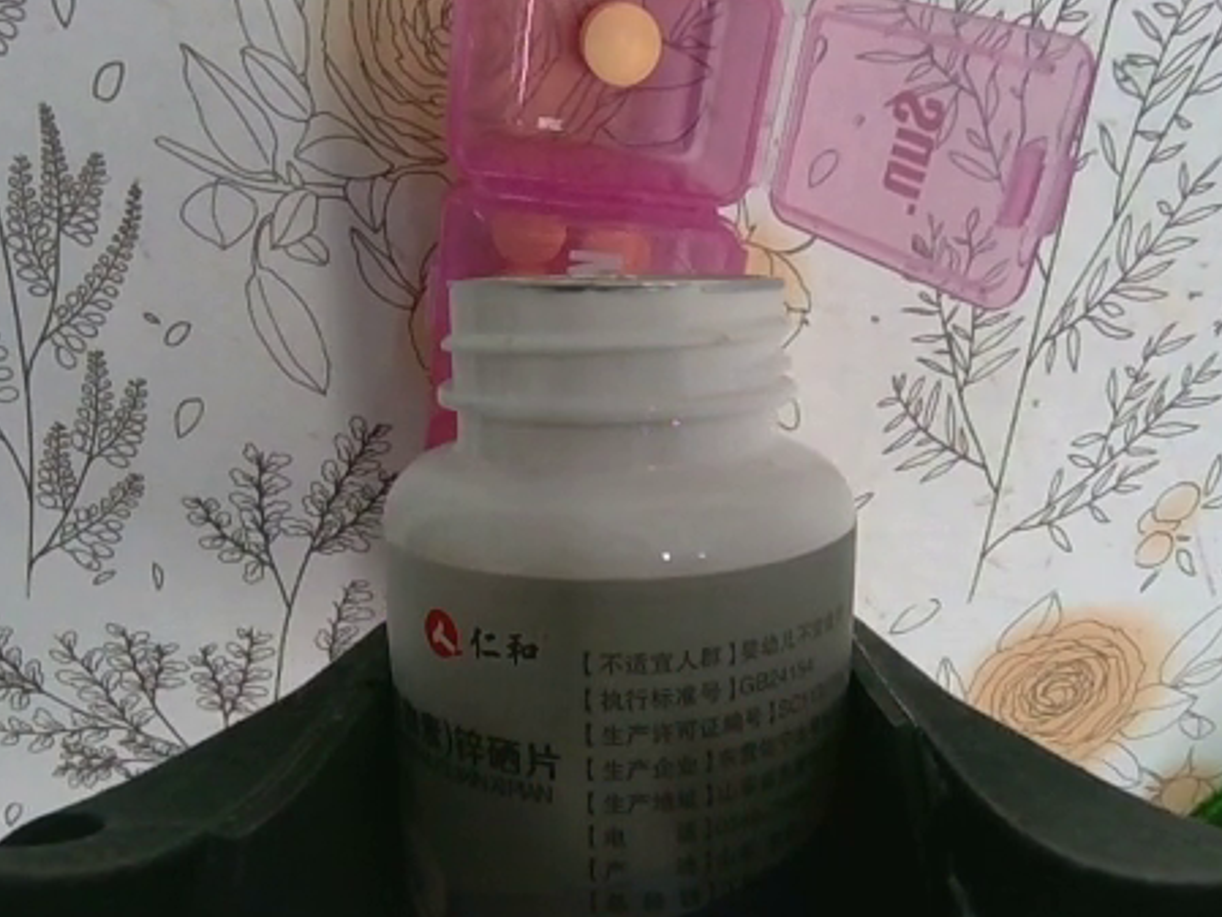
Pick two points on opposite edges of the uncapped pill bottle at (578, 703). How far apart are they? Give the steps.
Real span ≈ 4.5 cm
Endpoints: (395, 703), (845, 703)
Apparent span = 845 - 395 = 450 px
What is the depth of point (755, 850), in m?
0.102
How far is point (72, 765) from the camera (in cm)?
18.6
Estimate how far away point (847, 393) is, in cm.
17.8
